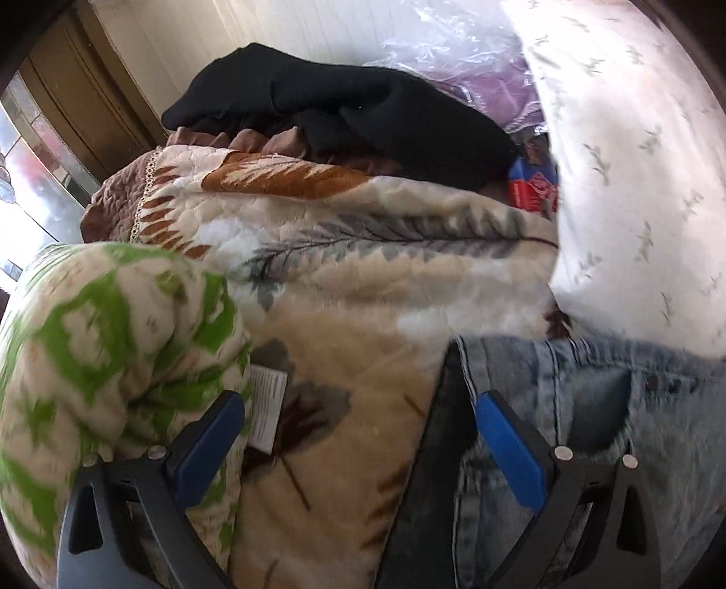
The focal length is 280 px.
Question: Taking depth into account, what's the distance between the point at (x=205, y=318) and the point at (x=385, y=310)?
Answer: 9.3 cm

Question: Quick one: the point at (x=301, y=310) nearer the lens than the point at (x=200, y=341)? Yes or no?
Answer: No

Question: Is it the case that the point at (x=455, y=88) is closer to the camera than the point at (x=548, y=381)? Yes or no?
Answer: No

Question: Find which of the point at (x=385, y=310) and the point at (x=205, y=318) lies farther from the camera.
Answer: The point at (x=385, y=310)

Question: What depth would a depth sensor at the camera report for the point at (x=262, y=465)?
Answer: 13.1 cm

Question: How far is the point at (x=262, y=465) to the point at (x=455, y=88)?
Answer: 28.8 cm

